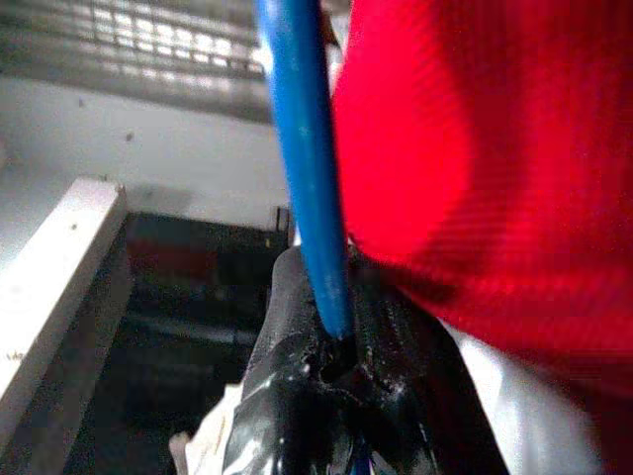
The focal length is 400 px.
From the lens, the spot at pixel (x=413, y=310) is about 7 centimeters away.
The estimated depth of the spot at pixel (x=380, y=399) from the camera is 6 centimeters.
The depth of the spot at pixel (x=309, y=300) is 7 centimeters.
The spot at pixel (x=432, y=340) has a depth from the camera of 6 centimeters.
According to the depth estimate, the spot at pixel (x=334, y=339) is 6 centimeters from the camera.
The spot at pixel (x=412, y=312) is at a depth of 7 centimeters.
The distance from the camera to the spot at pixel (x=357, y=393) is 6 centimeters.
